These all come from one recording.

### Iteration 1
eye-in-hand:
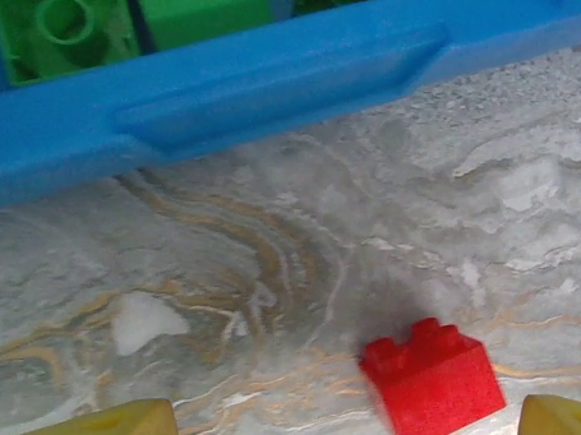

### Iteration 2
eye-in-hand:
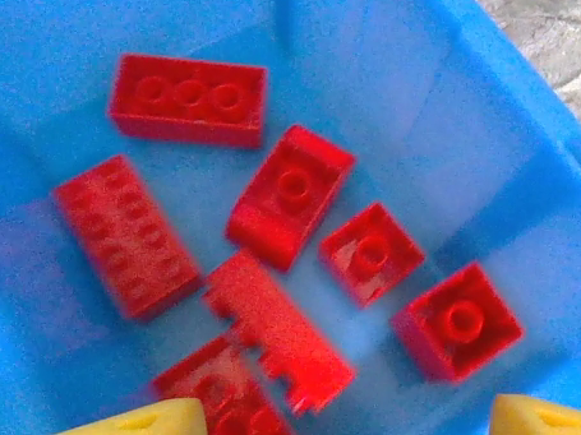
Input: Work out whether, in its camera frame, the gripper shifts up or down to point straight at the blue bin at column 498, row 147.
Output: up
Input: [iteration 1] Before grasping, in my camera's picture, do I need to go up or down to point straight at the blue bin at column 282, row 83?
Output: up
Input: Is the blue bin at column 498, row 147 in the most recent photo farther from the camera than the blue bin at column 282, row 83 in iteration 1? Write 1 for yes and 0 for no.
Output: 1
